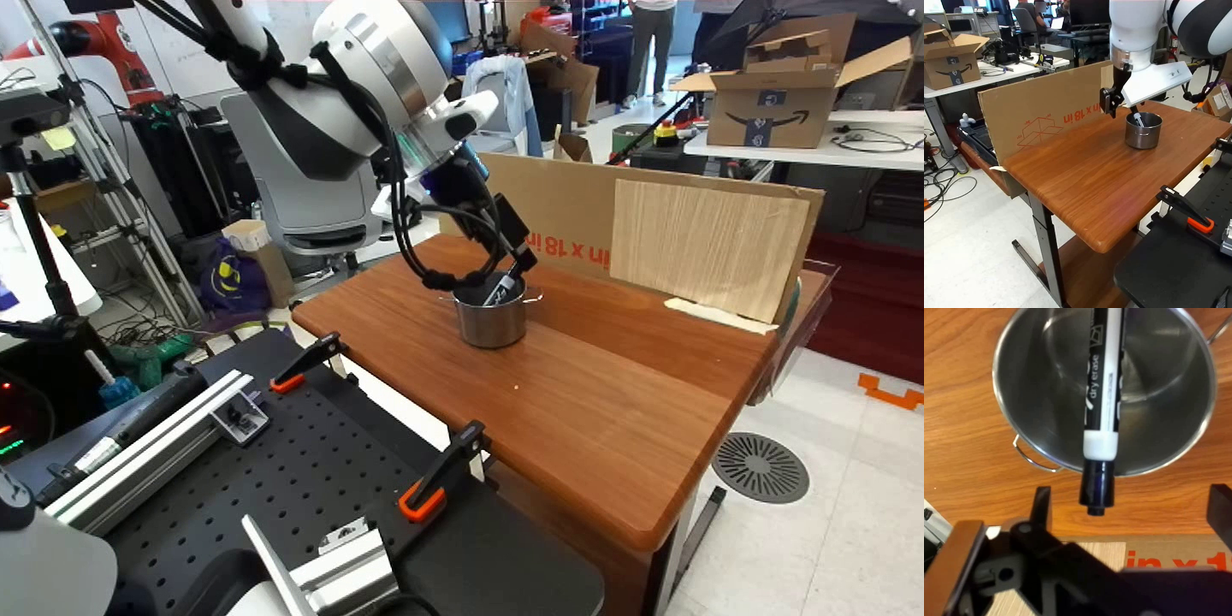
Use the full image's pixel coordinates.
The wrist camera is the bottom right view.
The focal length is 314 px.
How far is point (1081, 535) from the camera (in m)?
0.348
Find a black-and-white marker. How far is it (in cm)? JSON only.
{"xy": [1101, 410], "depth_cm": 14.5}
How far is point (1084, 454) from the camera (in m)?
0.155
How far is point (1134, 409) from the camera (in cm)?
20.0
